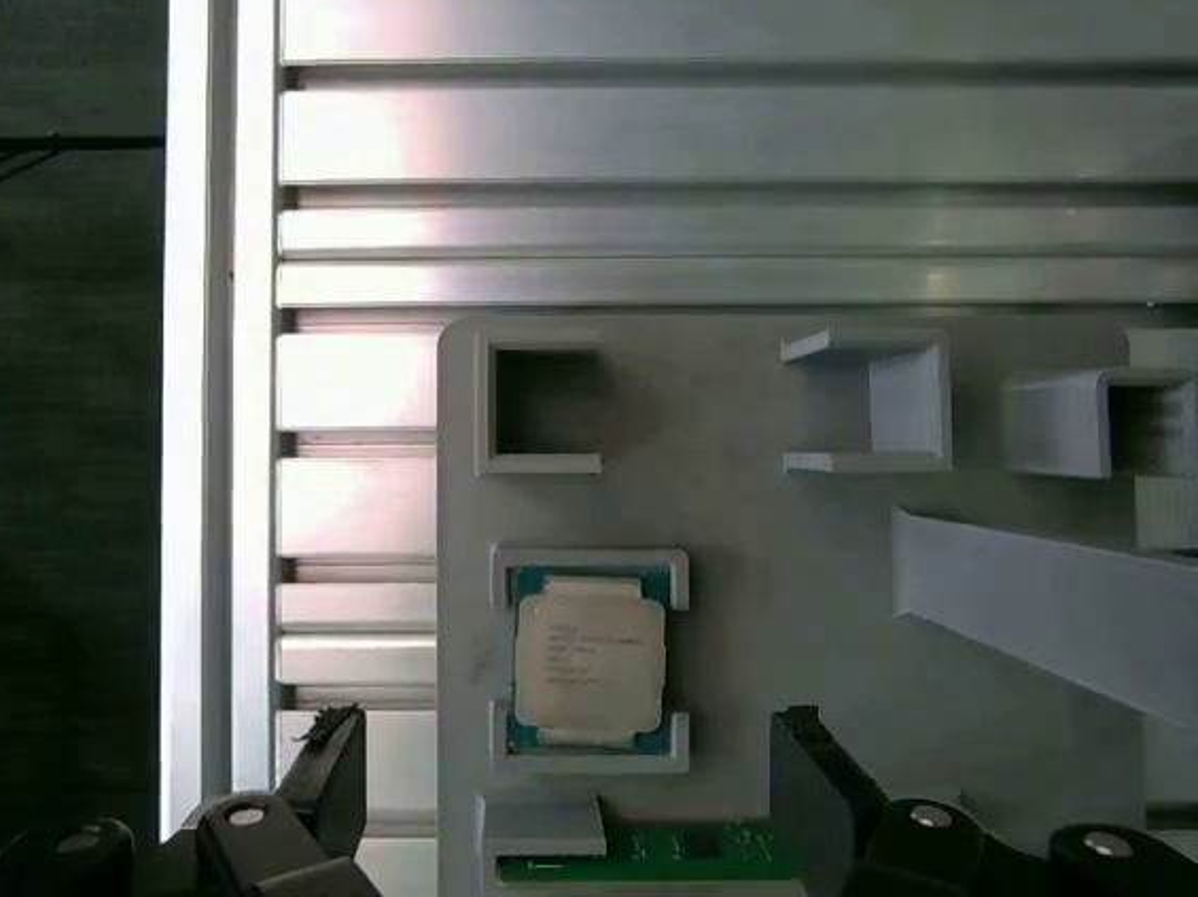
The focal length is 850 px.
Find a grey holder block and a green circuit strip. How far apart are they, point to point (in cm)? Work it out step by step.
Grey holder block: at (1105, 420), depth ≈ 22.2 cm
Green circuit strip: at (649, 853), depth ≈ 23.9 cm
Difference across the image ≈ 17.2 cm
Depth difference = 23.9 - 22.2 = 1.7 cm
Distance = sqrt(difference across the image^2 + depth difference^2) = sqrt(17.2^2 + 1.7^2) = 17.3 cm
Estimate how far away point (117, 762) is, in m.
1.086
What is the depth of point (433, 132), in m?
0.272
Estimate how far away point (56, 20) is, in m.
1.151
